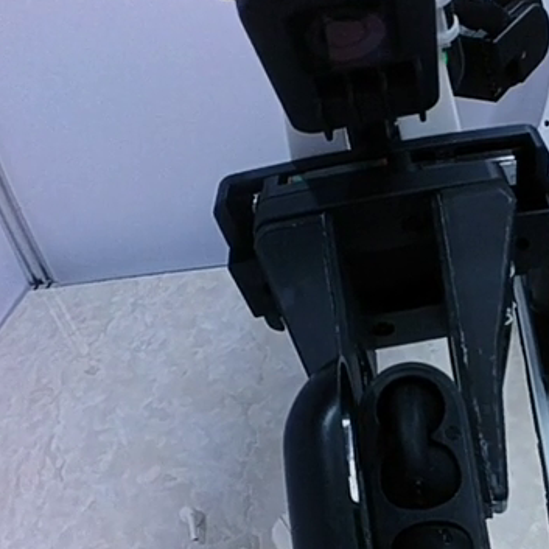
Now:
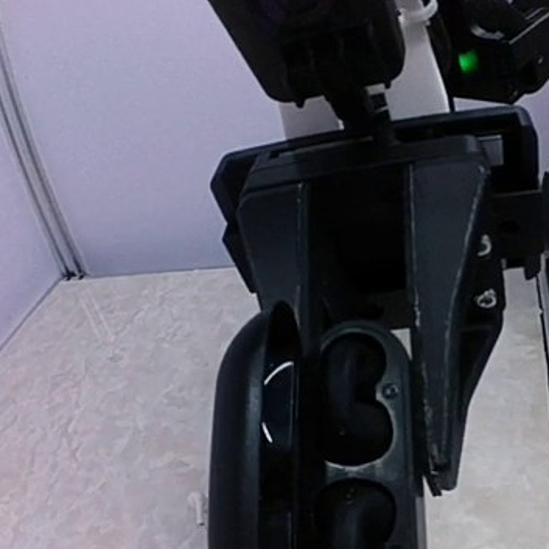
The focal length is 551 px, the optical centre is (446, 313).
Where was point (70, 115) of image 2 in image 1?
[30, 121]
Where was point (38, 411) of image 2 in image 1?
[18, 429]
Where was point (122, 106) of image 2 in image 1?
[82, 110]
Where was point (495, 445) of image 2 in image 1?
hidden
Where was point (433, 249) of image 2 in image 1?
moved
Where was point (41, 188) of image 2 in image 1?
[3, 197]
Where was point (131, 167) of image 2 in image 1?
[94, 171]
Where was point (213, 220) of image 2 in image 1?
[180, 221]
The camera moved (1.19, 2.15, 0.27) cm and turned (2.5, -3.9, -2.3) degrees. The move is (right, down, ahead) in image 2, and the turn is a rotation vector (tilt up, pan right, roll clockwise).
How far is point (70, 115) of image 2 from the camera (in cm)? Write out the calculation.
Same point in image 1: (30, 121)
Lens distortion: too large to triangulate
Estimated depth ≈ 62.4 cm
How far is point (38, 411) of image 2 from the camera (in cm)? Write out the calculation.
Same point in image 1: (18, 429)
Lens distortion: too large to triangulate
Estimated depth ≈ 48.0 cm
